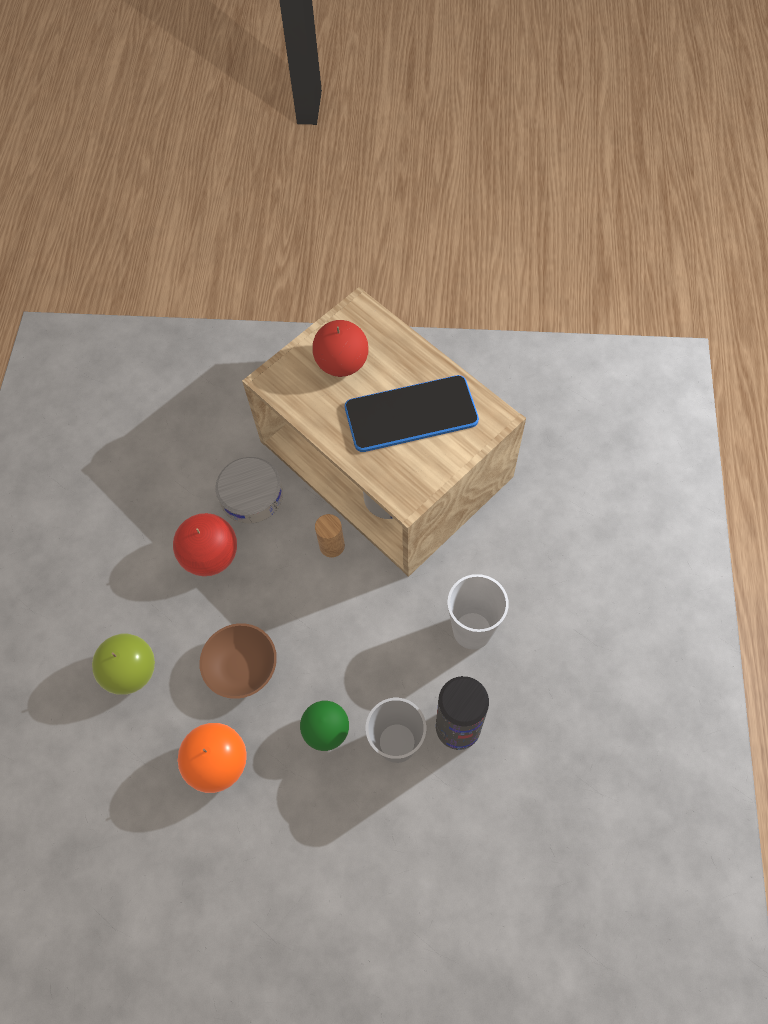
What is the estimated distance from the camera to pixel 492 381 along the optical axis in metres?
1.265

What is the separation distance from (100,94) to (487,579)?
7.580 feet

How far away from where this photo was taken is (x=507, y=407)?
107.2 centimetres

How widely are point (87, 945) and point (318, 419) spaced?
0.635 metres

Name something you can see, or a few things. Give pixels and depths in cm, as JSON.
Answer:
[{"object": "cup", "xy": [476, 609], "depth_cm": 110.4}, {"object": "phone", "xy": [411, 413], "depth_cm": 106.2}]

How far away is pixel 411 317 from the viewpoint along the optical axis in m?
2.281

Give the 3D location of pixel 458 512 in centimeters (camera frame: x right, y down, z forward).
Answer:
(9.3, 0.1, 111.6)

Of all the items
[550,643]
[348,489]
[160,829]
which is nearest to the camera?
[160,829]

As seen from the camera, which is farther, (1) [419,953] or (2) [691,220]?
(2) [691,220]

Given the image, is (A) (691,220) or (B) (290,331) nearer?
(B) (290,331)

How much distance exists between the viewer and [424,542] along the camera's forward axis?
109.3 centimetres

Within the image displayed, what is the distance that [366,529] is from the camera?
116.2 centimetres

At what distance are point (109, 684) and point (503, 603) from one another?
46.4 centimetres

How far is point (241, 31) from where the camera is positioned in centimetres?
277.1

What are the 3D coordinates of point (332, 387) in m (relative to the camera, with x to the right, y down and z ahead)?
(-0.063, -0.151, 1.091)

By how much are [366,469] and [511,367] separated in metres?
0.345

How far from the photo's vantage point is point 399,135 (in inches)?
100.76

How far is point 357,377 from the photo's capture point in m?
1.096
